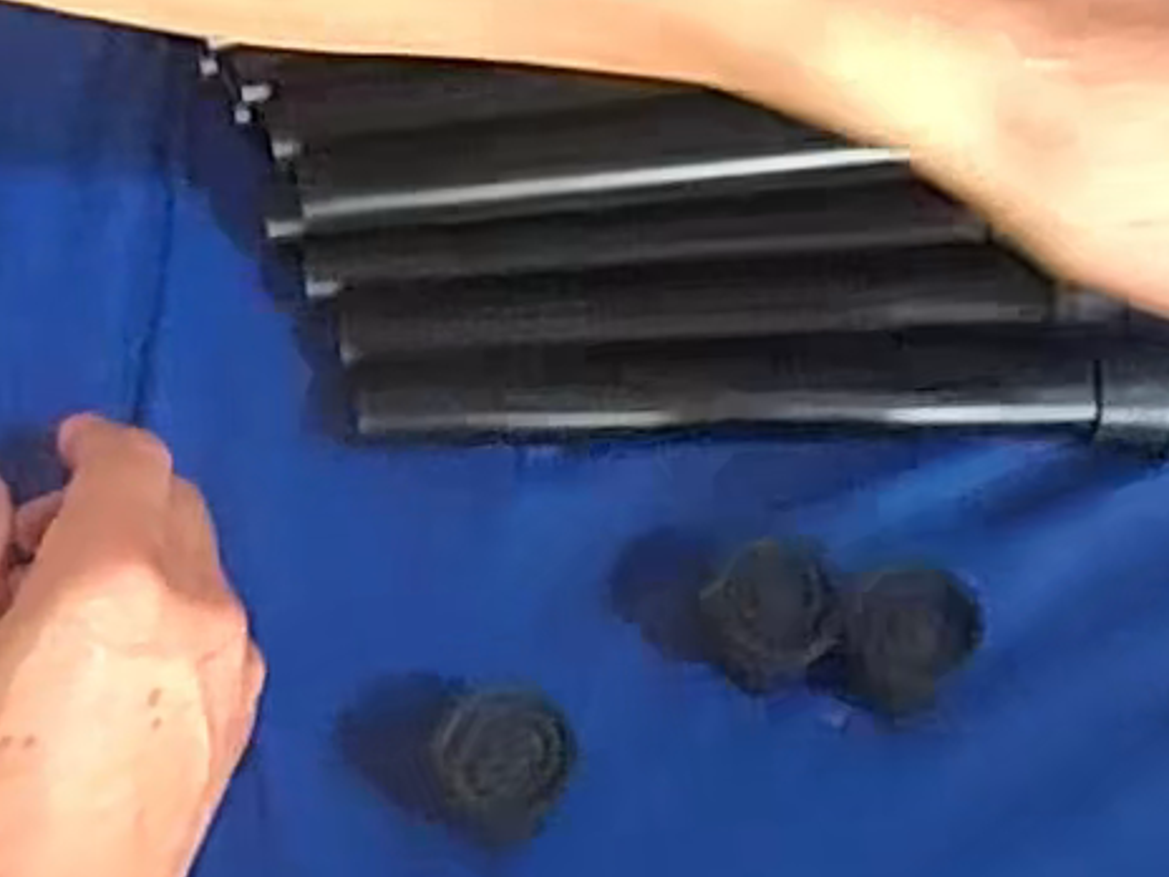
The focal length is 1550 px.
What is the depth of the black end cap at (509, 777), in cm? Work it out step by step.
Endpoints: (499, 685), (499, 850)
Physical size: about 4.1 cm
Apparent size = 850 - 685 = 165 px
Depth = focal length * physical size / apparent size = 1550 * 4.1 / 165 = 38.5 cm
